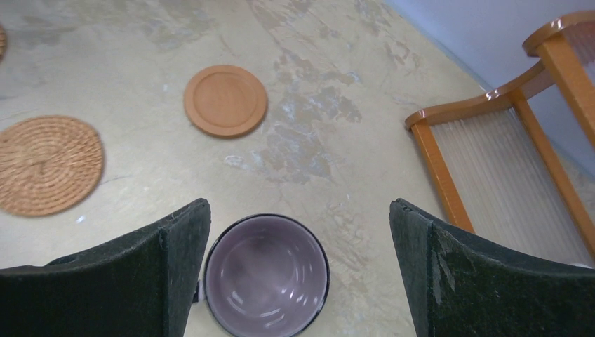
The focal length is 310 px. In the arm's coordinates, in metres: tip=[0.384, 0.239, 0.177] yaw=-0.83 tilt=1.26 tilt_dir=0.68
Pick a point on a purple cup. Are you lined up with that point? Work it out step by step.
Purple cup: pixel (267, 275)
Where the gripper would land if it went straight down: (271, 244)
Gap right in the image ≈ -0.002 m
Gap up in the image ≈ -0.027 m
Image right, in the arm's axes = (cos(yaw), sin(yaw)) = (cos(-0.83), sin(-0.83)) = (0.675, -0.738)
Image up, in the arm's axes = (-sin(yaw), cos(yaw)) = (0.738, 0.675)
Move = gap right · image right + gap up · image up = -0.002 · (0.675, -0.738) + (-0.027) · (0.738, 0.675) = (-0.021, -0.017) m
New position = tip + move = (0.384, 0.239) + (-0.021, -0.017) = (0.363, 0.222) m
Length of the move = √((-0.021)² + (-0.017)²) = 0.027 m
Lined up (within 0.02 m)? 0.027 ≥ 0.02, so no
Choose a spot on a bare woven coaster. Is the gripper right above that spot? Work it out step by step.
Bare woven coaster: pixel (50, 144)
Where the gripper would land if it went straight down: (271, 244)
Gap right in the image ≈ -0.213 m
Gap up in the image ≈ 0.089 m
Image right, in the arm's axes = (cos(yaw), sin(yaw)) = (cos(-0.83), sin(-0.83)) = (0.675, -0.738)
Image up, in the arm's axes = (-sin(yaw), cos(yaw)) = (0.738, 0.675)
Move = gap right · image right + gap up · image up = -0.213 · (0.675, -0.738) + 0.089 · (0.738, 0.675) = (-0.078, 0.217) m
New position = tip + move = (0.384, 0.239) + (-0.078, 0.217) = (0.306, 0.456) m
Length of the move = √((-0.078)² + 0.217²) = 0.231 m
Lined up (within 0.02 m)? 0.231 ≥ 0.02, so no
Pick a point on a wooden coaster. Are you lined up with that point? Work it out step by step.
Wooden coaster: pixel (226, 94)
Where the gripper would land if it went straight down: (271, 244)
Gap right in the image ≈ -0.056 m
Gap up in the image ≈ 0.164 m
Image right, in the arm's axes = (cos(yaw), sin(yaw)) = (cos(-0.83), sin(-0.83)) = (0.675, -0.738)
Image up, in the arm's axes = (-sin(yaw), cos(yaw)) = (0.738, 0.675)
Move = gap right · image right + gap up · image up = -0.056 · (0.675, -0.738) + 0.164 · (0.738, 0.675) = (0.083, 0.152) m
New position = tip + move = (0.384, 0.239) + (0.083, 0.152) = (0.467, 0.391) m
Length of the move = √(0.083² + 0.152²) = 0.173 m
Lined up (within 0.02 m)? 0.173 ≥ 0.02, so no
